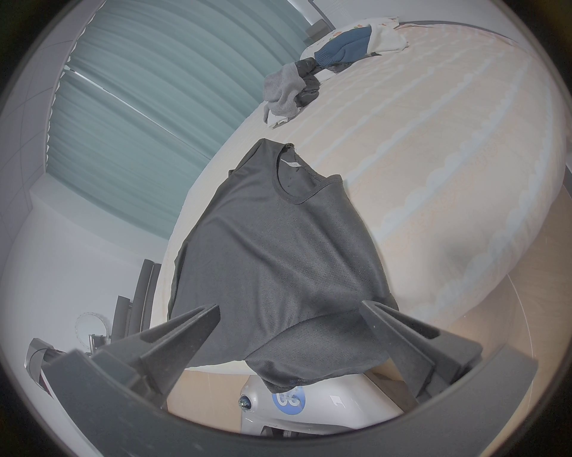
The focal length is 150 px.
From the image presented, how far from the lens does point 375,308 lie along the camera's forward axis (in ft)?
0.239

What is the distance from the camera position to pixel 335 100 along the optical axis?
27.9 cm

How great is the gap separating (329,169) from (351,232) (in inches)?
4.28

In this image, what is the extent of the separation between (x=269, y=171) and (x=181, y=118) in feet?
5.355

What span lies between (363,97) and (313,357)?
40.0cm

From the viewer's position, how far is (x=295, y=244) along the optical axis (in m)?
0.182

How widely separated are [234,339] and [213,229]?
289 millimetres

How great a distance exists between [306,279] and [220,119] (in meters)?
1.733

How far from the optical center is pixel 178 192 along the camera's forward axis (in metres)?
1.711

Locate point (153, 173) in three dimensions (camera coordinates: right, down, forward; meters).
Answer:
(-1.575, -0.662, 1.429)

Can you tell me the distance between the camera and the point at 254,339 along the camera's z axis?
0.157 meters

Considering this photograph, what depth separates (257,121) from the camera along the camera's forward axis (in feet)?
2.331

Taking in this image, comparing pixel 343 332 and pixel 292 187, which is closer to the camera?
pixel 343 332

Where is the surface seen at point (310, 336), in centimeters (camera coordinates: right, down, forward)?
(2.2, 9.5, 11.9)

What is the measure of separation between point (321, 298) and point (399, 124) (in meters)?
0.233

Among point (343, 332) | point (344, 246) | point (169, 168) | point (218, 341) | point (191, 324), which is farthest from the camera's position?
point (169, 168)

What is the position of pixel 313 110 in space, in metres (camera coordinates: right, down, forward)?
(0.070, -0.293, 0.322)

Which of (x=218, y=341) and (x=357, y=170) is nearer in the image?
(x=357, y=170)

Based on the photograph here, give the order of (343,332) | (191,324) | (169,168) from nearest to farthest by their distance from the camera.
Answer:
(191,324)
(343,332)
(169,168)

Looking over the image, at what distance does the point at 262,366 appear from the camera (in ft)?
0.416

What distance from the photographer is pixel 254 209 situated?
28.2 cm

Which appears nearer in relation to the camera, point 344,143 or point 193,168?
point 344,143

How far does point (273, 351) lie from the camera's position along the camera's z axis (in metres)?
0.132
